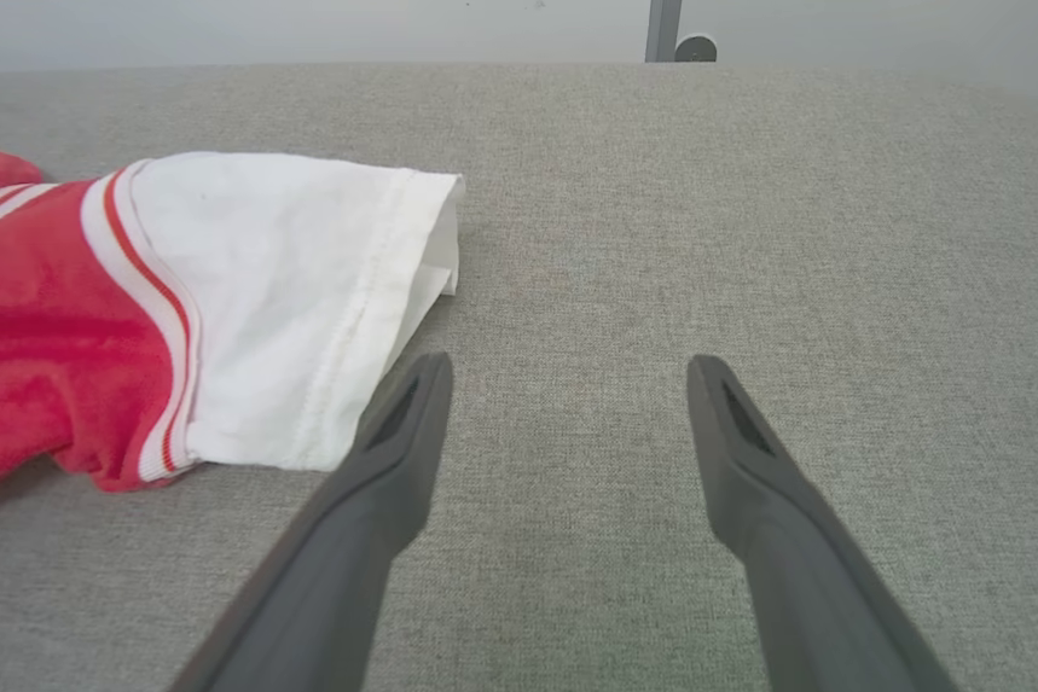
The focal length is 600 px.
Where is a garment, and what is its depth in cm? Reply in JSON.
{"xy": [146, 320], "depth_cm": 17.8}
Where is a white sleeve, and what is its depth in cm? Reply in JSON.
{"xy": [302, 242], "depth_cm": 17.4}
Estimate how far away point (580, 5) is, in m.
0.52
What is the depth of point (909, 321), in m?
0.22
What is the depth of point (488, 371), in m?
0.20
